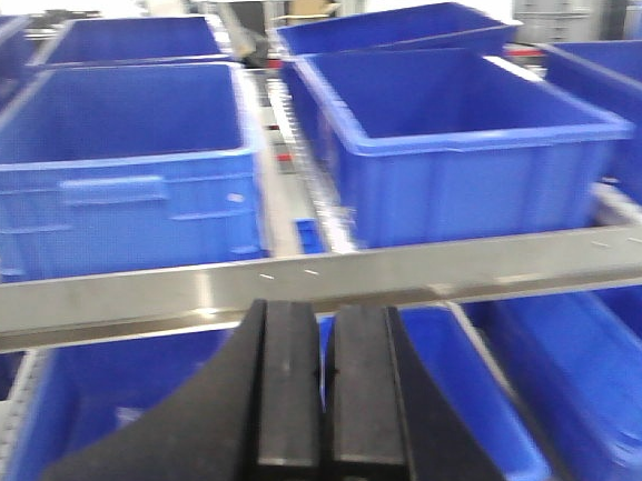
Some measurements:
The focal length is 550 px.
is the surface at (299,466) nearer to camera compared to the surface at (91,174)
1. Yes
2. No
1
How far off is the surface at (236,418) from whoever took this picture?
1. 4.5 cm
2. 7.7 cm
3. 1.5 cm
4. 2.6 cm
2
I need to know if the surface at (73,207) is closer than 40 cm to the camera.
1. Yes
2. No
2
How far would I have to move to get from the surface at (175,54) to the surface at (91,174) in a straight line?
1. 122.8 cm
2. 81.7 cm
2
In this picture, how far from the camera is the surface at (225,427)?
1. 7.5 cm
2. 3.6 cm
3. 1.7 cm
1
